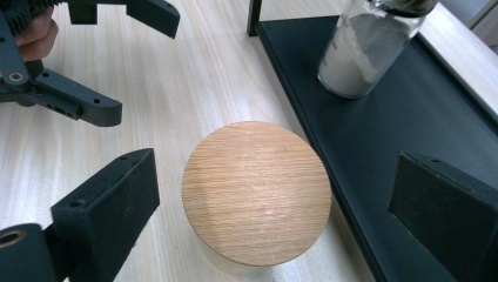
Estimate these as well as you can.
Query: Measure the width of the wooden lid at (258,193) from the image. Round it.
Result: 0.11 metres wide.
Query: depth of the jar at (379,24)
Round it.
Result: 0.27 metres, roughly.
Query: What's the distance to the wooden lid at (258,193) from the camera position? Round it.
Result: It's 0.20 metres away.
